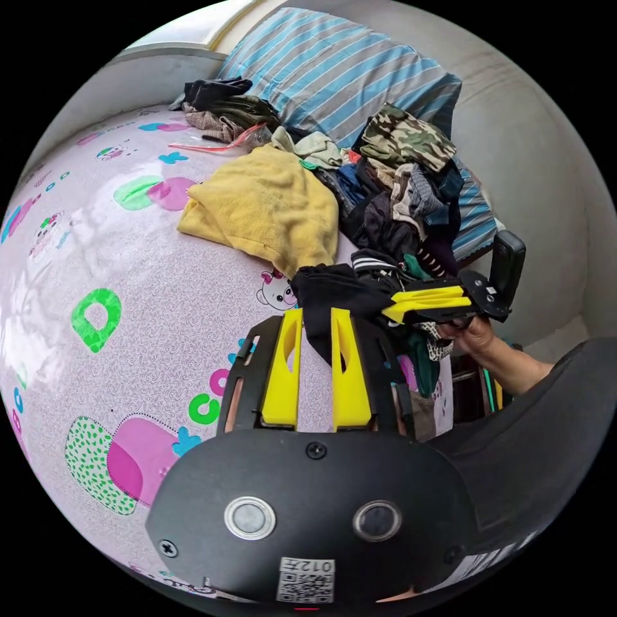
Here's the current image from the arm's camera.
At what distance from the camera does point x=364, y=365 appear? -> Approximately 83mm.
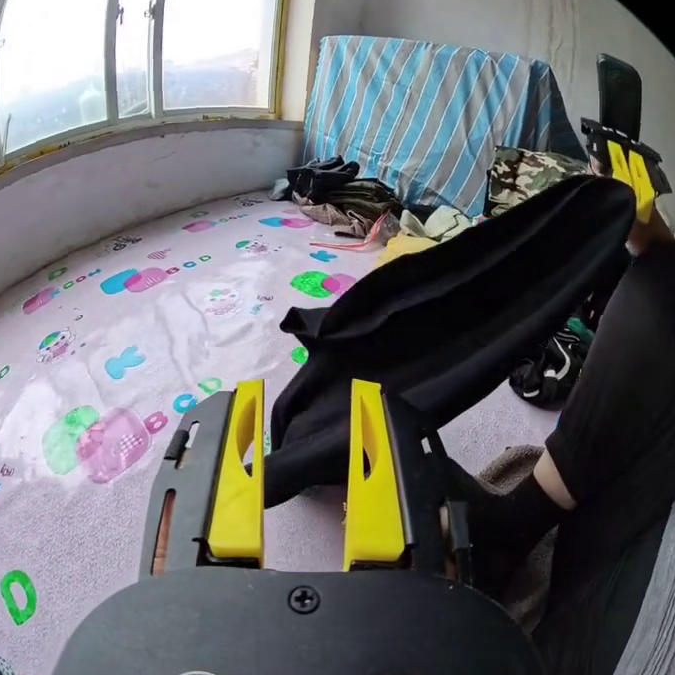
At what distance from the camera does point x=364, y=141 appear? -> Approximately 1407mm.
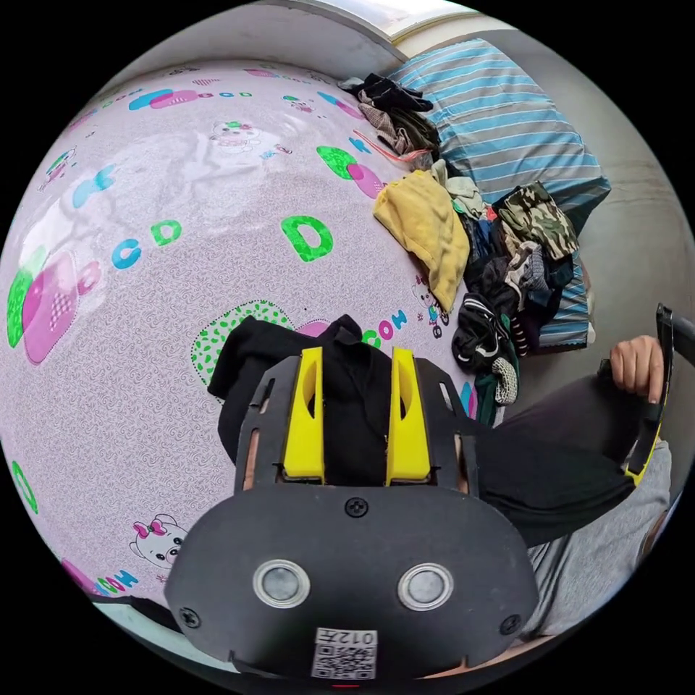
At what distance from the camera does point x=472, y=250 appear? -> Approximately 689mm.
